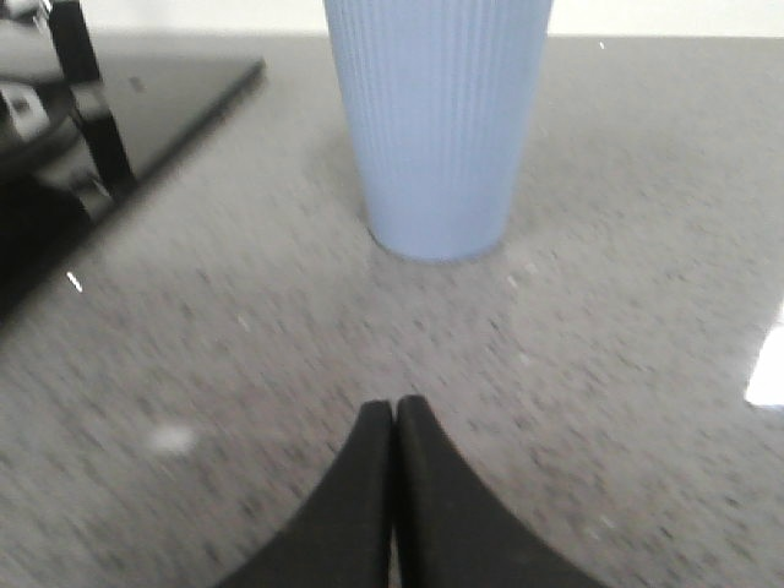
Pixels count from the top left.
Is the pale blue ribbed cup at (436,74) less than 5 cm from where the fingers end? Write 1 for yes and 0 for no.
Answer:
0
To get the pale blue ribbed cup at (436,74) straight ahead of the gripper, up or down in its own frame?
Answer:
up
